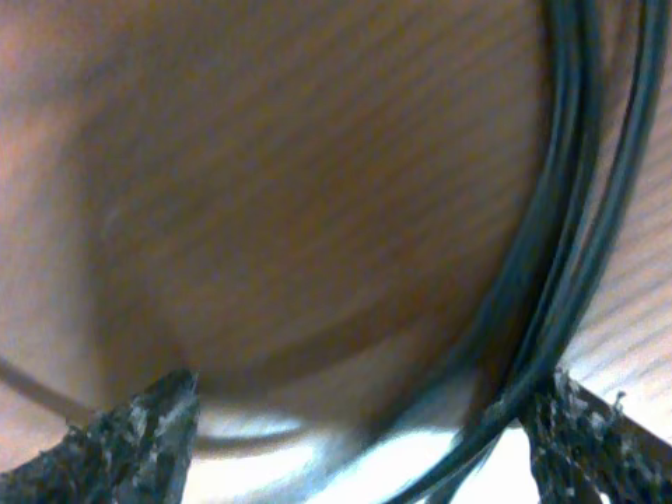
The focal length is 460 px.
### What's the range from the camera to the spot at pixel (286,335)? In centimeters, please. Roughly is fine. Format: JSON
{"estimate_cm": 9}

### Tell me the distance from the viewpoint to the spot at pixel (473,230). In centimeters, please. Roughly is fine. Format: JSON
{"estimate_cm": 8}

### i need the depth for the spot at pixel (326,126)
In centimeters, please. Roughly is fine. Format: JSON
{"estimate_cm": 8}

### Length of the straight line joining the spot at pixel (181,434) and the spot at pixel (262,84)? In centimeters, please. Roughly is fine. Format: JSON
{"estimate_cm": 7}

